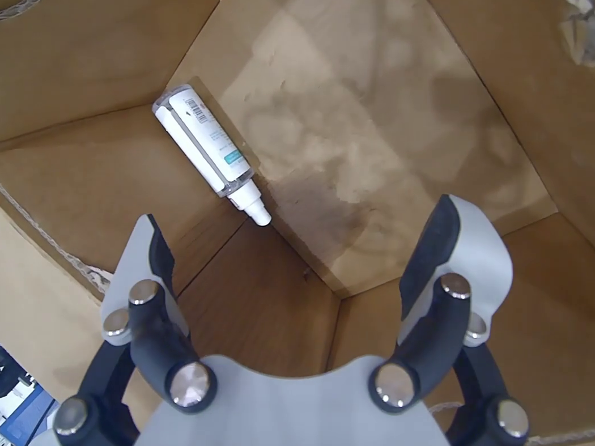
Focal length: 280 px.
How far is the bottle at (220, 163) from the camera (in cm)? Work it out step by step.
Physical size: about 14.3 cm
Opposite edges: (166, 91), (266, 225)
Size in pixels = sqrt((266 - 166)^2 + (225 - 91)^2) = 167 px
Depth = focal length * physical size / size in pixels = 280 * 14.3 / 167 = 24.0 cm
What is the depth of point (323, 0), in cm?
18.5
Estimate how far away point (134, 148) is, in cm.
21.9
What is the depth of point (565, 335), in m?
0.139
